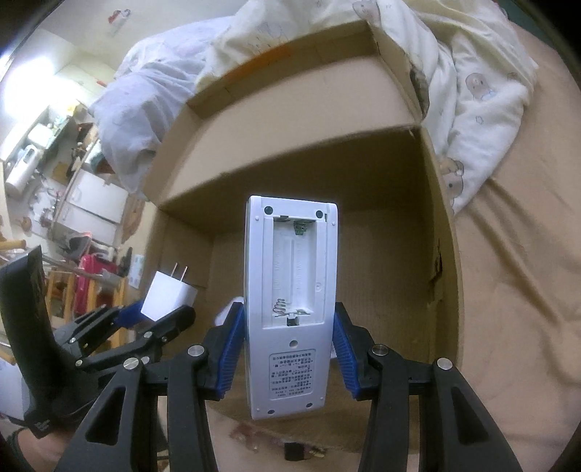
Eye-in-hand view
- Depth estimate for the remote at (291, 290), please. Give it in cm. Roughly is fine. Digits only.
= 11
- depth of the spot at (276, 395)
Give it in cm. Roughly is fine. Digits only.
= 10
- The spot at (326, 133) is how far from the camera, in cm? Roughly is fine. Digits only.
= 14
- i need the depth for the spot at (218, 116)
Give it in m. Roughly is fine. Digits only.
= 0.27
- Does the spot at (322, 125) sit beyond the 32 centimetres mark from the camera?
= no
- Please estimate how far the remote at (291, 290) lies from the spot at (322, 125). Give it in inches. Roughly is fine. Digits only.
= 5
